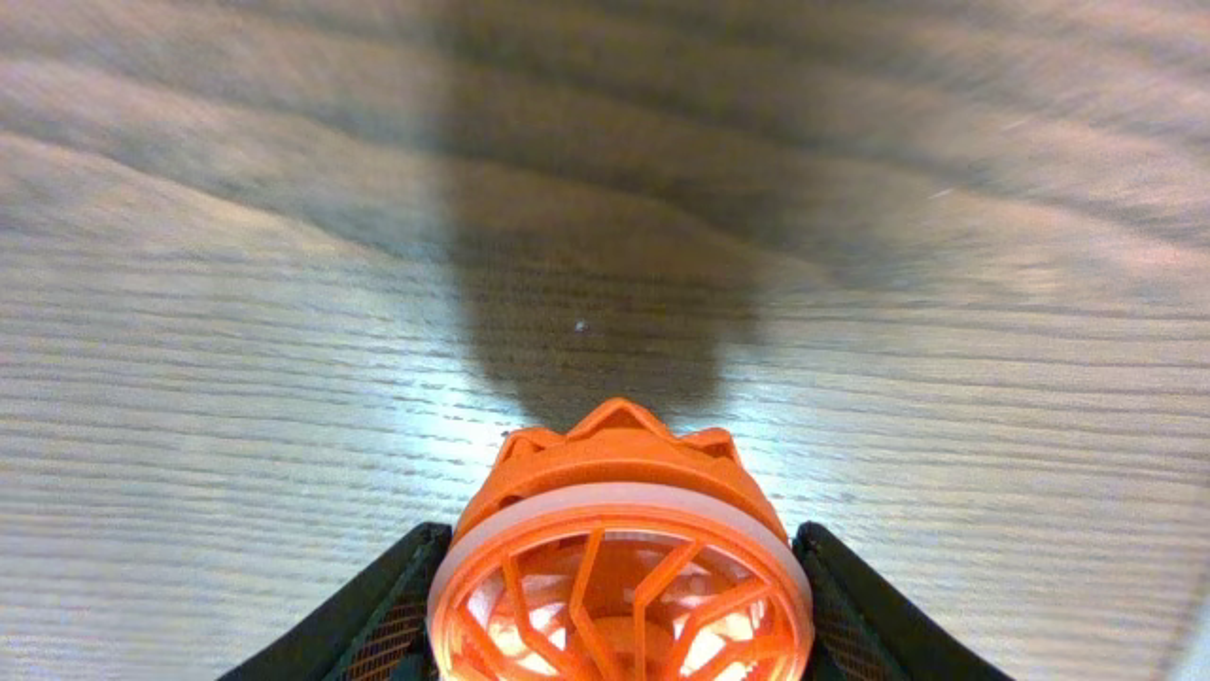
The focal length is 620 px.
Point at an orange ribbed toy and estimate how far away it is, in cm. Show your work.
Location: (619, 574)
Edges: (454, 540), (787, 540)
Size in the image = 787 - 454 = 333 px
True size ≈ 4.3 cm
Distance = focal length × true size / size in the image = 620 × 4.3 / 333 = 8.0 cm
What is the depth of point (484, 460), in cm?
12.9
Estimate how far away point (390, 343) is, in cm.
12.0
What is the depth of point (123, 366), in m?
0.121
